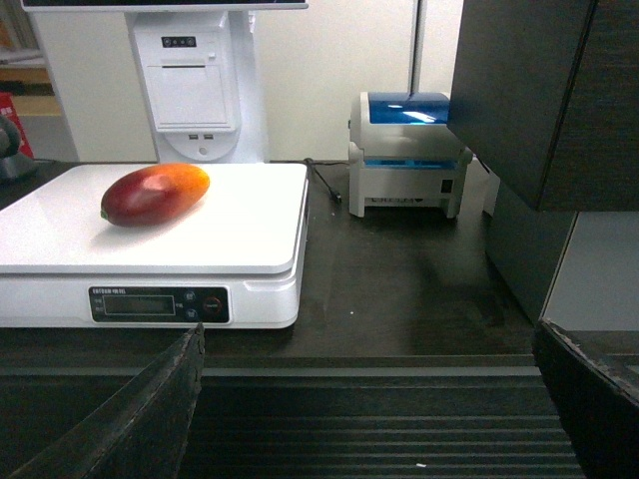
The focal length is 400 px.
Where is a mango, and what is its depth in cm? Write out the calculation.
Pixel: (155, 195)
Endpoints: (101, 201), (207, 189)
Apparent size = sqrt((207 - 101)^2 + (201 - 189)^2) = 107 px
Real size: about 10.9 cm
Depth = focal length * real size / apparent size = 400 * 10.9 / 107 = 40.7 cm
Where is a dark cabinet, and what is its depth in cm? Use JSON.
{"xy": [539, 111], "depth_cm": 28.0}
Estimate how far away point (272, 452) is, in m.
0.434
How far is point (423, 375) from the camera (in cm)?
39.8
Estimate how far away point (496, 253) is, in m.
0.518
